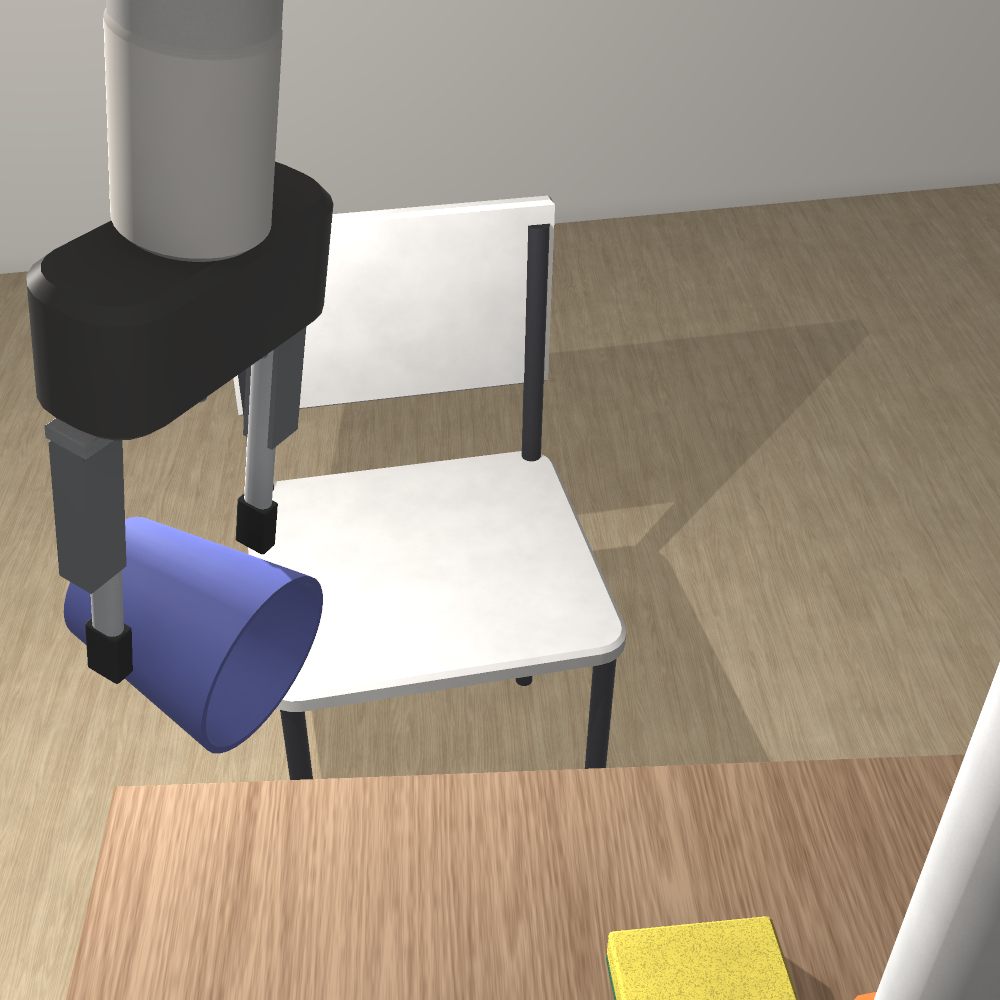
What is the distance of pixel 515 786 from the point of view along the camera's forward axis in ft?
2.689

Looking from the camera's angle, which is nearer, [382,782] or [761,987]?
[761,987]

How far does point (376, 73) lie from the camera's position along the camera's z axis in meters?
3.080

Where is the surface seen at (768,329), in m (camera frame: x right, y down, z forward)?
(0.640, -0.406, 3.000)

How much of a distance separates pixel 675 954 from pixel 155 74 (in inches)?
21.29

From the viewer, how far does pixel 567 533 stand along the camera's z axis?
5.473 ft

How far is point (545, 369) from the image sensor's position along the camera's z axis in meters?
1.719

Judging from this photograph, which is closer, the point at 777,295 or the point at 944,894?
the point at 944,894

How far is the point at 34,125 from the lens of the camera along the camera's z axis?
297.5cm

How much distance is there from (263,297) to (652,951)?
45.0cm

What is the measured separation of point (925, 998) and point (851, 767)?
43.4 cm

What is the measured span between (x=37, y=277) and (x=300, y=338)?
0.439 ft

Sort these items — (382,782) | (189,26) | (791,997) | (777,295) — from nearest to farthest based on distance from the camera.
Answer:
1. (189,26)
2. (791,997)
3. (382,782)
4. (777,295)

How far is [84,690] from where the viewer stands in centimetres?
206.0

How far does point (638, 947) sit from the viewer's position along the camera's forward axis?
2.293ft

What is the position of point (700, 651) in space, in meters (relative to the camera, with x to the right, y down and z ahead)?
(0.342, 0.258, 2.146)

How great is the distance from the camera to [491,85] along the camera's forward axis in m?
3.162
